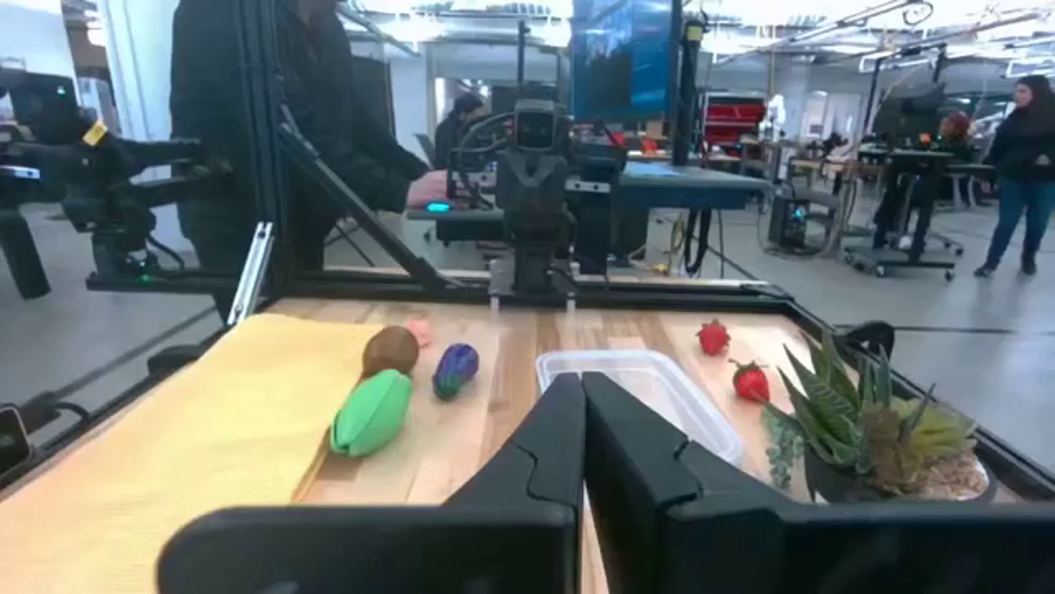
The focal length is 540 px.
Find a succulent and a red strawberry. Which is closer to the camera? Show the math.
Succulent: pixel (877, 436), depth: about 30.0 cm
Red strawberry: pixel (712, 332), depth: about 62.9 cm
Comparison: 30.0 < 62.9
Closer: succulent
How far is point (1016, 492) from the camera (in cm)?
39.3
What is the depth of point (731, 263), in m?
4.404
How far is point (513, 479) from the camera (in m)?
0.064
